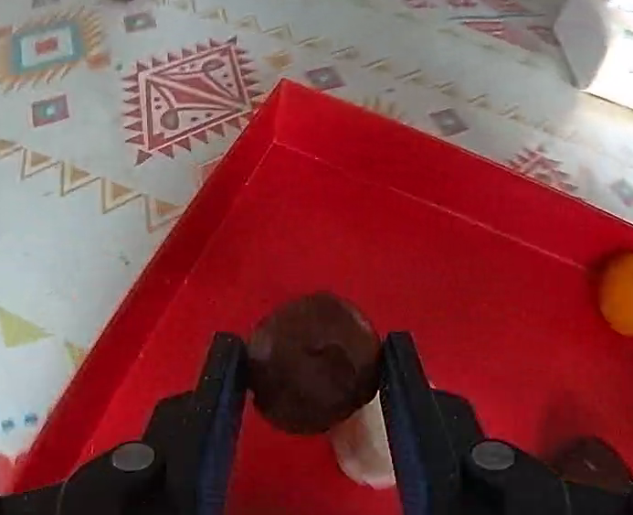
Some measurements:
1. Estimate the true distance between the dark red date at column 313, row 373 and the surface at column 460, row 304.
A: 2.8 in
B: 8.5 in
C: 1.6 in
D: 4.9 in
D
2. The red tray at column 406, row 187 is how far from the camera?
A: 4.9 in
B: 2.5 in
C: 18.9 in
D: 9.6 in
D
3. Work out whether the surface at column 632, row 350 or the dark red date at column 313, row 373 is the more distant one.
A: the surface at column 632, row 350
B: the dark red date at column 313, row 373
A
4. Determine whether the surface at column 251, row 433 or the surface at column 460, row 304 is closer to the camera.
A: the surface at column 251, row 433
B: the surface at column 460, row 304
A
